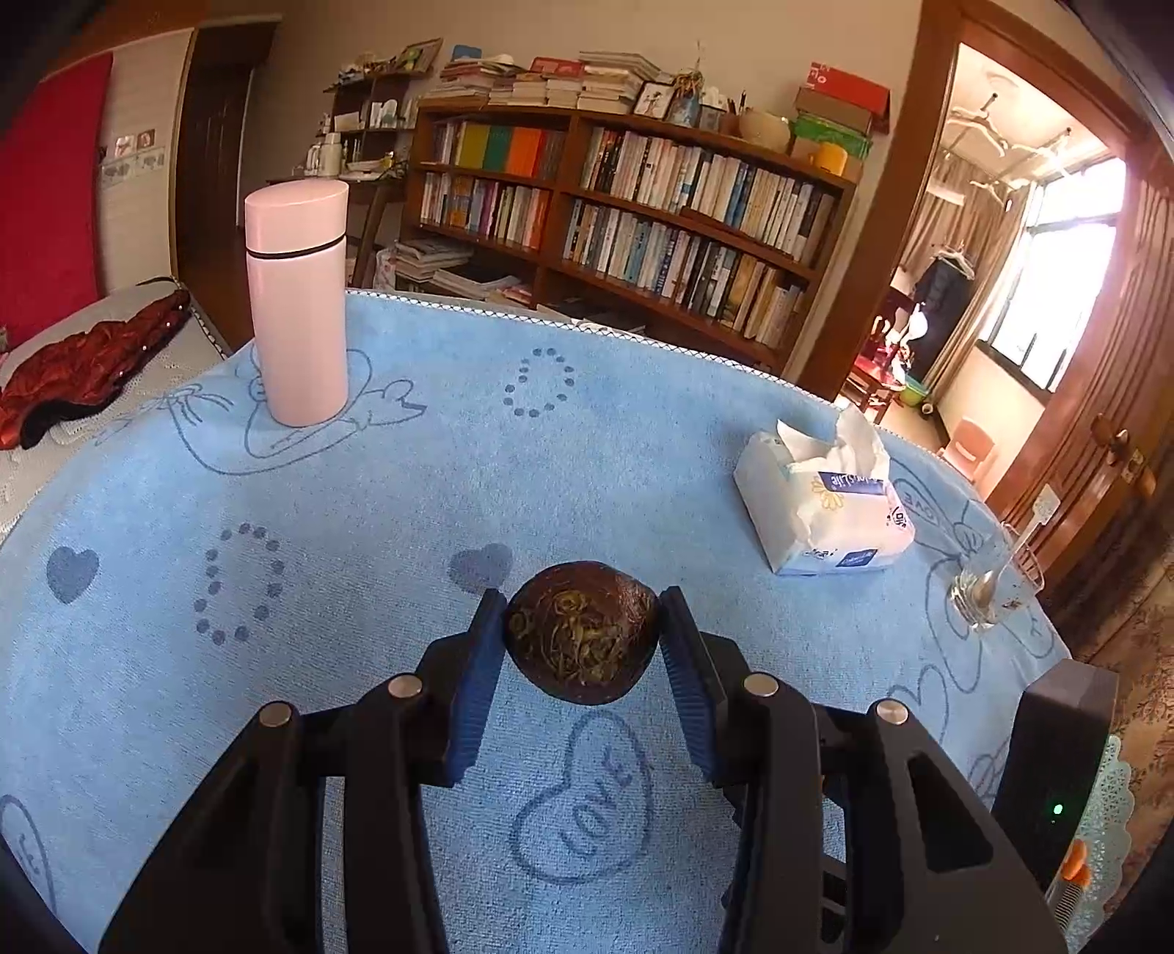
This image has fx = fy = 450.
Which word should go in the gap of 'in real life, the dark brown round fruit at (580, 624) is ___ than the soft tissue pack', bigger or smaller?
smaller

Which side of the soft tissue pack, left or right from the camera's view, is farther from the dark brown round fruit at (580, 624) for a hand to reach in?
right

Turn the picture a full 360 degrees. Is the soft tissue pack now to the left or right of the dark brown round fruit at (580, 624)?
right

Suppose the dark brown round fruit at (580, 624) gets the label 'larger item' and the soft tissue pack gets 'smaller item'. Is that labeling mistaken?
yes

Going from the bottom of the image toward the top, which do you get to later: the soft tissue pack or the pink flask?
the pink flask

